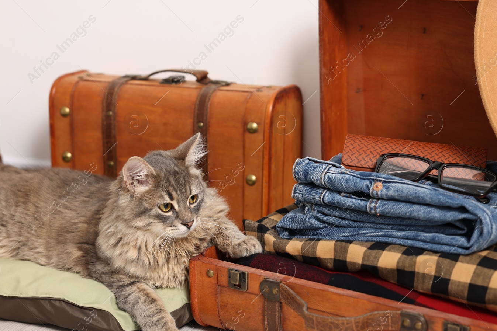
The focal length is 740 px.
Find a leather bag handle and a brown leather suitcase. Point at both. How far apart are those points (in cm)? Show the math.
Leather bag handle: pixel (194, 72), depth ≈ 119.9 cm
Brown leather suitcase: pixel (173, 119), depth ≈ 118.3 cm
Offset across the image ≈ 8.3 cm
Depth offset = 119.9 - 118.3 = 1.6 cm
Total distance = √(offset across the image² + depth offset²) = √(8.3² + 1.6²) = 8.5 cm
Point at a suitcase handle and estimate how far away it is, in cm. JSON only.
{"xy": [342, 322], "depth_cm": 86.0}
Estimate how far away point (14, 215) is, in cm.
109.2
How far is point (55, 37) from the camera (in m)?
1.46
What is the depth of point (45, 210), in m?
1.08
